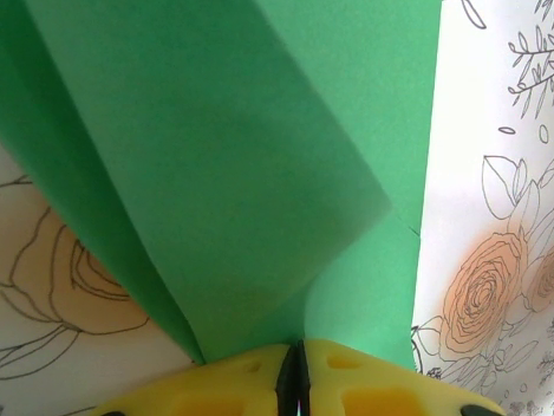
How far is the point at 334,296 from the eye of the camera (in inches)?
3.76

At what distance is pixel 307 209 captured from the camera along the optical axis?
0.083 meters

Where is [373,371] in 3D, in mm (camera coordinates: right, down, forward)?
(16, 26, 75)

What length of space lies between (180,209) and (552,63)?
10.2 centimetres

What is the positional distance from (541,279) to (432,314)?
0.189ft

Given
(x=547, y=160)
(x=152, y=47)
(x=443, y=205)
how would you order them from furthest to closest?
(x=547, y=160) → (x=443, y=205) → (x=152, y=47)

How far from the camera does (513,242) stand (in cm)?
13.3

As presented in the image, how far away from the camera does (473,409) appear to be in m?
0.064

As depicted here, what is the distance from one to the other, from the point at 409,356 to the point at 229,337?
5.8cm

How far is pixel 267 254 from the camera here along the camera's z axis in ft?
0.269

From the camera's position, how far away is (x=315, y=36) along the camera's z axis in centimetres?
7.2

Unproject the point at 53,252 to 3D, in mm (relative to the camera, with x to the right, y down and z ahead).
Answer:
(-30, 6, 61)

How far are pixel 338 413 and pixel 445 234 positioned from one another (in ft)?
0.201

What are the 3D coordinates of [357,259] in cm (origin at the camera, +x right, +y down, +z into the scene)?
(1.7, 1.1, 9.6)

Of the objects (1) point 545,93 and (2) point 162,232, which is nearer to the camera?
(2) point 162,232

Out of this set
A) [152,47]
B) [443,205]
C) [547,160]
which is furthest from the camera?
[547,160]

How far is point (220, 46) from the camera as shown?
2.54 inches

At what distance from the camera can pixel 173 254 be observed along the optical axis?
0.072 m

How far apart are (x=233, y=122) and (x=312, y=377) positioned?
0.042m

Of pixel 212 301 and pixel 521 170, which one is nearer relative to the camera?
pixel 212 301

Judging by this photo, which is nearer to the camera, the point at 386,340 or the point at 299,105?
the point at 299,105

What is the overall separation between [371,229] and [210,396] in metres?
0.045

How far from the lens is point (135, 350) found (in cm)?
7.3
